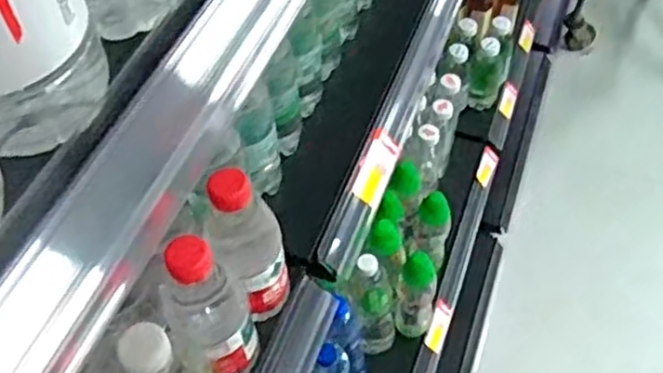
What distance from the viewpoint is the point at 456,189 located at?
138.1 cm

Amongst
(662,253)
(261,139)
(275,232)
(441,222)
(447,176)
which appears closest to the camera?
(275,232)

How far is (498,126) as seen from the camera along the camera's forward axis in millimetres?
1502

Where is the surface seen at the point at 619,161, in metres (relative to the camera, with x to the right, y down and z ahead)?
(0.790, -0.069, 1.917)

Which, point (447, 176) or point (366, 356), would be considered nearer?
point (366, 356)

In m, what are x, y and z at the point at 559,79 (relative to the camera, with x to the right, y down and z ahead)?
(0.641, -0.301, 1.975)

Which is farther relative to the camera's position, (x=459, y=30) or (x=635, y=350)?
(x=635, y=350)

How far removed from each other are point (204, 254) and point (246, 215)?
0.210 feet

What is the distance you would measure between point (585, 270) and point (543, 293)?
0.442 ft

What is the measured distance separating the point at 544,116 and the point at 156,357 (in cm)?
167.5

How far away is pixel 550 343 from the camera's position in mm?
1978

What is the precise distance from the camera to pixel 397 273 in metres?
1.113

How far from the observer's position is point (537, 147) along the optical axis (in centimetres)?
195.9

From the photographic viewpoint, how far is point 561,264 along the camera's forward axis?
198.0cm

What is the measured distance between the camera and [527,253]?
6.409ft

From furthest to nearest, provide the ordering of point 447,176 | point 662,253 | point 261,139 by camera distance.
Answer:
point 662,253 → point 447,176 → point 261,139

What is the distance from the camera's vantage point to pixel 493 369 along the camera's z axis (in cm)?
195.5

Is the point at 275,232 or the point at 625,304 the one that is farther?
the point at 625,304

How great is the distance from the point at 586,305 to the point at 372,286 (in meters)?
1.135

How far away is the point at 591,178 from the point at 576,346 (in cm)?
47.7

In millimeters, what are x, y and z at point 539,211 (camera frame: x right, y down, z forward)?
(583, 70, 1967)

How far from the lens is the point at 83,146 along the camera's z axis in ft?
0.898

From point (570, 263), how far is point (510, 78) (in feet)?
2.268
